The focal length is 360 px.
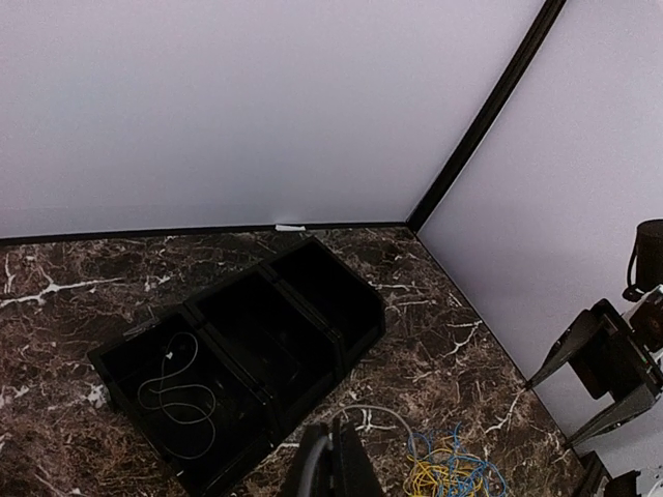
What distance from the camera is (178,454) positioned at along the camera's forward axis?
0.306m

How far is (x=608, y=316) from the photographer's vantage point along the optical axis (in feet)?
0.745

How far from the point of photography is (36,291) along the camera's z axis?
35.5 centimetres

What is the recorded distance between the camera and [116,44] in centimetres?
31.8

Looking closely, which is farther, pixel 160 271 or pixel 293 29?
pixel 160 271

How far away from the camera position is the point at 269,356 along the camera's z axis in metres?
0.444

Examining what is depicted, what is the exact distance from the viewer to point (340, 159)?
64.3 centimetres

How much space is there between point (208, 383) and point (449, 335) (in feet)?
1.442

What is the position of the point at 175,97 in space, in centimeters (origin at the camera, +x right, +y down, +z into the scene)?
(-19.3, -19.9, 41.0)

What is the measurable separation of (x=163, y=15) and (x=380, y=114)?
406 mm

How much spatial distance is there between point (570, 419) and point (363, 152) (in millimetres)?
726

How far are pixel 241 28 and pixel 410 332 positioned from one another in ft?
1.755

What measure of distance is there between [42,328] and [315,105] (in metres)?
0.499

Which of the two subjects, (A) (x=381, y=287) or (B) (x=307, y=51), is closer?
(B) (x=307, y=51)

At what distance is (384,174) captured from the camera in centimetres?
73.5

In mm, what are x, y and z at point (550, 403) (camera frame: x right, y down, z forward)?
(506, 340, 627)

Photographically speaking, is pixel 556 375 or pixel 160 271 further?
pixel 556 375

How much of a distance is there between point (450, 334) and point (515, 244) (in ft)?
0.872

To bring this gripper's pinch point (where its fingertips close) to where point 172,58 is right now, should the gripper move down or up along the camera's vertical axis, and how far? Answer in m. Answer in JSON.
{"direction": "up", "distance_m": 0.290}

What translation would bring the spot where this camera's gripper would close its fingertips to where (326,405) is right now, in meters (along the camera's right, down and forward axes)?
(0.003, 0.145, 0.335)

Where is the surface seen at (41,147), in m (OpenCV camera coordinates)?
(-0.365, -0.133, 0.349)

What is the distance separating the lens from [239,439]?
346 mm

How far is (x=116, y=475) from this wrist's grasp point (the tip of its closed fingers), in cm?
31.8

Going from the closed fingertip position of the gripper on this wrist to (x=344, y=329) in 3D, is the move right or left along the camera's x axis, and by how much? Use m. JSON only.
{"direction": "right", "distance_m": 0.030}

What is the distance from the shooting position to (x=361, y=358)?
470mm

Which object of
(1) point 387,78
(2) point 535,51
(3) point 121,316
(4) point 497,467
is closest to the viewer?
(3) point 121,316

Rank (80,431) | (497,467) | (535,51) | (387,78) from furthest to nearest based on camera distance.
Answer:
(535,51) > (387,78) > (497,467) > (80,431)
